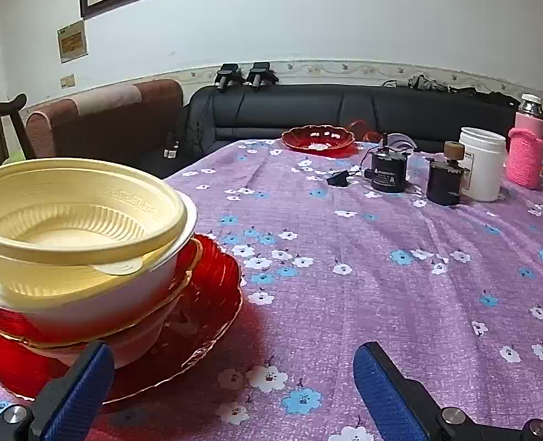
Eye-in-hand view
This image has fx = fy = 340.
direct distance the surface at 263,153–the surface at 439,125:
111.1 centimeters
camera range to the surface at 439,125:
140.7 centimeters
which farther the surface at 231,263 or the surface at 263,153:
the surface at 263,153
